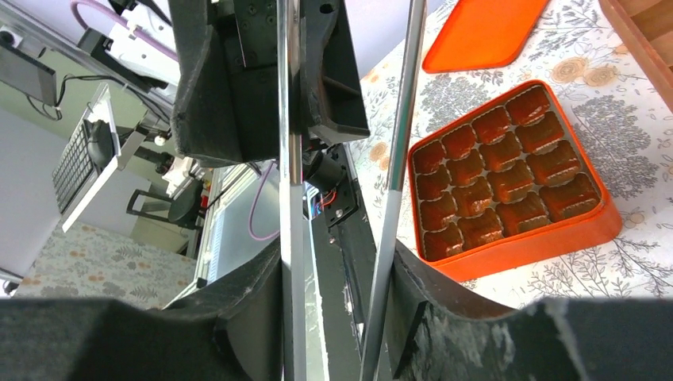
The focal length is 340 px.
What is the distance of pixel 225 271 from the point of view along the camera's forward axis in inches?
32.34

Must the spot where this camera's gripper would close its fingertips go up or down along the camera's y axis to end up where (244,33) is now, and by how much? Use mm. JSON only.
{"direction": "up", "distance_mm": 109}

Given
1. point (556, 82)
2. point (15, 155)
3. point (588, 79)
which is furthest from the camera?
point (15, 155)

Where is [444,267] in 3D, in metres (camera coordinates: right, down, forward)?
(0.111, 0.076, 0.361)

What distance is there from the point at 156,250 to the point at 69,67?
1882mm

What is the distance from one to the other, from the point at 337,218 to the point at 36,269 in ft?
6.485

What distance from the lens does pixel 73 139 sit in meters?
0.808

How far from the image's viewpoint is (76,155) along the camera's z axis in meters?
0.805

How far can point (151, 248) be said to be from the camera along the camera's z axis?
2.330 metres

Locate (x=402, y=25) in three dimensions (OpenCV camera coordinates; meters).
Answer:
(0.141, -0.379, 0.766)

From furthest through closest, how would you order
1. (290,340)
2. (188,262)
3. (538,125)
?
(188,262) → (538,125) → (290,340)

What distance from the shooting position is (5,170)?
1.892m

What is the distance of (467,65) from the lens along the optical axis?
0.551 m

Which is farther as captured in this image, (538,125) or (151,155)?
(151,155)

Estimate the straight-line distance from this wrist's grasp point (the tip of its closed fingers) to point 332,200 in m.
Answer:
0.480

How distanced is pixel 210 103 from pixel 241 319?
0.117 metres

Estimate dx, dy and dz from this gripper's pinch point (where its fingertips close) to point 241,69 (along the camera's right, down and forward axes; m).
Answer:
(-0.054, -0.089, 0.043)

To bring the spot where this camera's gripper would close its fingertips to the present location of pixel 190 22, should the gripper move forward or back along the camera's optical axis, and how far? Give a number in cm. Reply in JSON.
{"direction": "forward", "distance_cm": 1.9}

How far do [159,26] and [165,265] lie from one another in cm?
228.2

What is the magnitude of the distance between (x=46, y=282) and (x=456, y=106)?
7.093ft

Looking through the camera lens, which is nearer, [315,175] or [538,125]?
[538,125]

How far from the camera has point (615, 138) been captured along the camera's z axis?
34.8 cm

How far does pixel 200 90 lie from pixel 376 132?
1.745 feet

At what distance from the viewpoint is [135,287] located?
2.054 metres

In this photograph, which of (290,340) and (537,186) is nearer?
(290,340)

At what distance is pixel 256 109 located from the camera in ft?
0.632

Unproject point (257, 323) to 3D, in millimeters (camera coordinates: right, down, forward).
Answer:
(-17, 27, 72)
